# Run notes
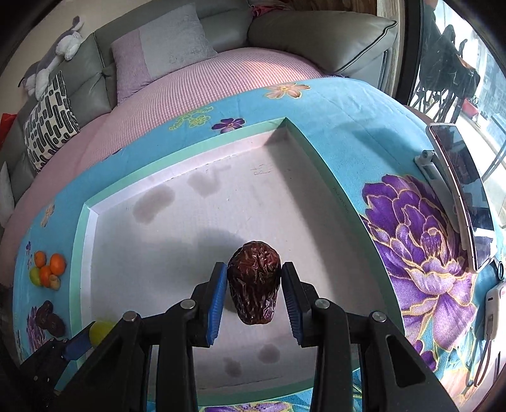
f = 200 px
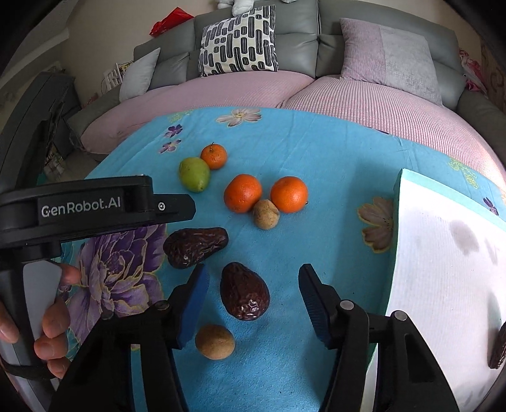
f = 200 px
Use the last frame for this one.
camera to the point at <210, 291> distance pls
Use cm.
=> Relative to the camera, the point at <210, 291> sits at a depth of 14.5 cm.
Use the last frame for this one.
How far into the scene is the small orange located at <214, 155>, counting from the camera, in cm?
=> Relative to the camera, the small orange located at <214, 155> sits at a depth of 23.5 cm.
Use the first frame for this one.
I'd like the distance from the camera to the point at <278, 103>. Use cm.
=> The camera sees the point at <278, 103> at a depth of 26.4 cm.
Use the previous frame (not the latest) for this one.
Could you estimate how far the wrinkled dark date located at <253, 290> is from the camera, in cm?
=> The picture puts the wrinkled dark date located at <253, 290> at a depth of 11.1 cm.
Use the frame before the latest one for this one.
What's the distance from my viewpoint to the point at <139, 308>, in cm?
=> The depth at the point at <139, 308> is 14.7 cm.
